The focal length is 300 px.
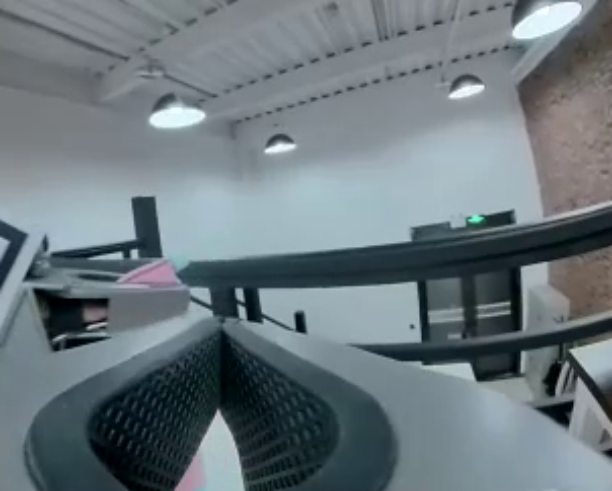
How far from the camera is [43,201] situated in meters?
3.119

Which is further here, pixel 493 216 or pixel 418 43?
pixel 493 216

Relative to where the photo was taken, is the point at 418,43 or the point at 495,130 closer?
the point at 418,43

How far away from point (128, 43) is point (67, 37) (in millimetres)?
828

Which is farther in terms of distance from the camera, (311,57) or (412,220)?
(412,220)

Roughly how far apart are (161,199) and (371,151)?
4831 mm

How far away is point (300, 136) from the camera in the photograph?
7.305m

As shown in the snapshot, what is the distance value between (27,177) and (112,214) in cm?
149.4

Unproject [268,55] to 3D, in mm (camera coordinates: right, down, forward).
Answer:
(-480, -2988, 4225)

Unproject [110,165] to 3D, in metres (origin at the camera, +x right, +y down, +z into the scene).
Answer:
(-3.074, -1.167, 4.048)

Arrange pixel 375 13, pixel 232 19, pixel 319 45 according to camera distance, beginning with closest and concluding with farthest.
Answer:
pixel 232 19, pixel 375 13, pixel 319 45

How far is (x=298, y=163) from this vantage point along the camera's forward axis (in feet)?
24.523

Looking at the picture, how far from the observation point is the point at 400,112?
21.873 feet

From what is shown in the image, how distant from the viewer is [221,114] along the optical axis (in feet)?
18.046

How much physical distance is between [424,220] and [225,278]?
6.886 m

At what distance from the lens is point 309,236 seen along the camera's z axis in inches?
307.71

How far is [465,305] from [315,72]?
6714 mm

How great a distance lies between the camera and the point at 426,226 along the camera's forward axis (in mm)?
7128

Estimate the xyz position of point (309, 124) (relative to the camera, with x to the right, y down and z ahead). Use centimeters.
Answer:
(16.2, -292.2, 718.7)

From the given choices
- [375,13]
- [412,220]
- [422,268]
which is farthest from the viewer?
[412,220]

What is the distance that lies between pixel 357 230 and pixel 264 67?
14.310ft

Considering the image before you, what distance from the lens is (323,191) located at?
295.55 inches

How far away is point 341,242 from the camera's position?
25.222 feet
